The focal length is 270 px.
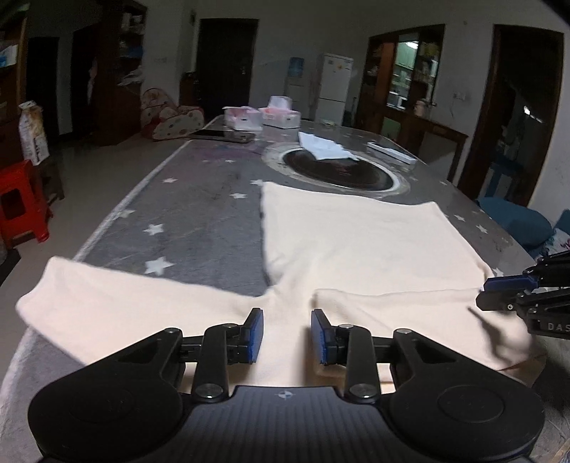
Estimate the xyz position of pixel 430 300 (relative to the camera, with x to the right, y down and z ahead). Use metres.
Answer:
(0.131, 0.046, 0.214)

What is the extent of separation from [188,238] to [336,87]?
4.54m

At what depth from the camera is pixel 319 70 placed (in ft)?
12.43

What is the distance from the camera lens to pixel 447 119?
2174 mm

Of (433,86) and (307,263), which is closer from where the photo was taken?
(307,263)

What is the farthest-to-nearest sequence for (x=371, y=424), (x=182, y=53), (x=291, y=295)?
(x=182, y=53)
(x=291, y=295)
(x=371, y=424)

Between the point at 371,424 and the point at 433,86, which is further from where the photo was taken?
the point at 433,86

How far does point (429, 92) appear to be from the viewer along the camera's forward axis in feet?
8.20

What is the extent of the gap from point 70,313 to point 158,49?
4.37m

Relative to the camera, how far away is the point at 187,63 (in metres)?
3.38

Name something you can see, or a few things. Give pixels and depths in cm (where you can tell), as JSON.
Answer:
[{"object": "white fridge", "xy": [335, 87], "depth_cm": 377.4}, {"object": "crumpled white cloth", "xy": [326, 146], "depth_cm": 62.8}, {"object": "red plastic stool", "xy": [22, 205]}, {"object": "cream shirt", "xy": [356, 242], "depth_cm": 27.5}, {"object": "worktop", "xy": [200, 214], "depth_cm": 29.6}]

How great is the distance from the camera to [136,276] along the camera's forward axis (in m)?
0.19

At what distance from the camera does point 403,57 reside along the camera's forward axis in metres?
3.33

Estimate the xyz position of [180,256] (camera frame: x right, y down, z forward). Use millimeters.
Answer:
(-98, 6, 232)

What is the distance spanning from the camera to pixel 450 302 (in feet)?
0.71

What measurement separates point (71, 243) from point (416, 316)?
1.71 metres

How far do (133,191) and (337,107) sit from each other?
4458 mm

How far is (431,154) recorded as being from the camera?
255.2cm
